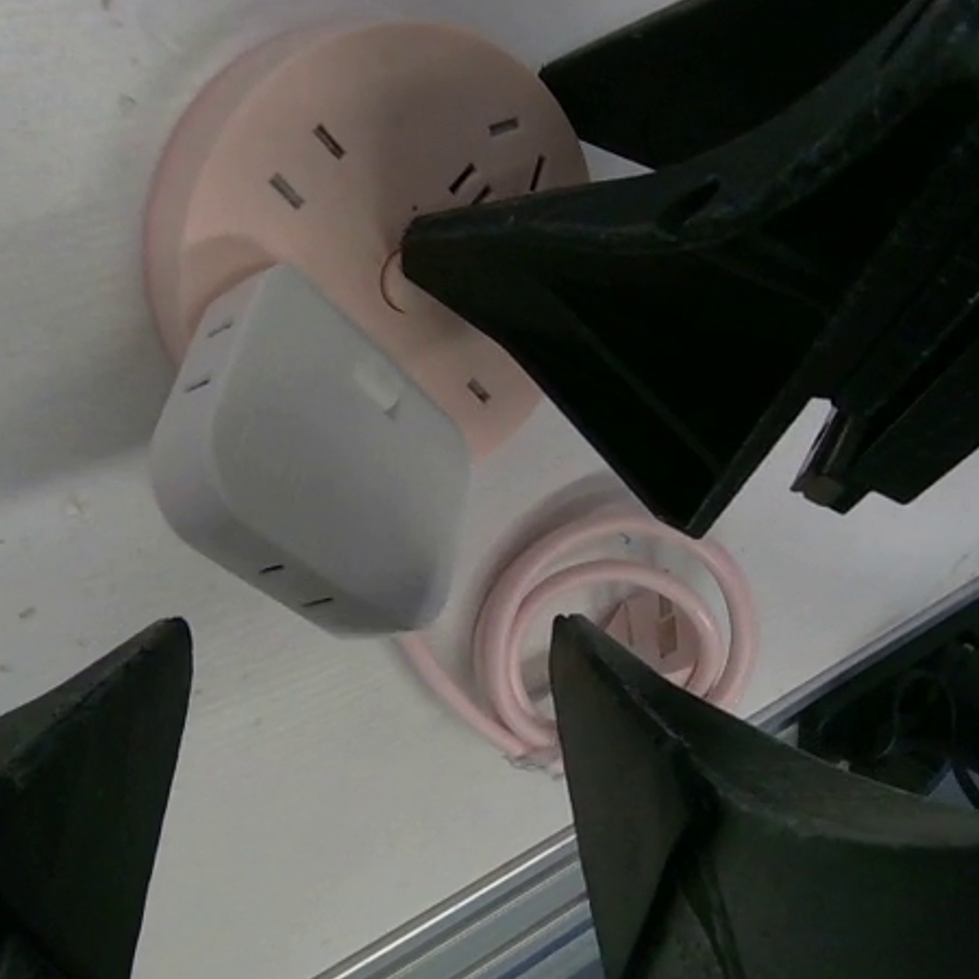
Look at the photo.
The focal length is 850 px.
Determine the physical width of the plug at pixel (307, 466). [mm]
approximately 69 mm
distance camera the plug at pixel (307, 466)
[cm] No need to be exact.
approximately 15 cm
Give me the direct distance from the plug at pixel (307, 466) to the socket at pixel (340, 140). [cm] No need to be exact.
approximately 7 cm
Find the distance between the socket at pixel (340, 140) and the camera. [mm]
approximately 163 mm
